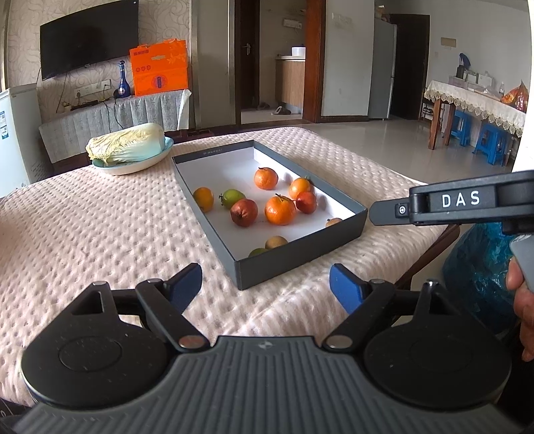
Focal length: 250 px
If the cabbage started tipping sideways toward the green fruit at pixel (230, 196), which side of the cabbage, right or left as the camera sees it, would need a brace?
Right
Pushing the red apple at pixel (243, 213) over toward the cabbage: right or left, camera view?
Left
With the gripper at the image centre, which of its sides is more likely to bump the plate at pixel (128, 168), right or left?
Left
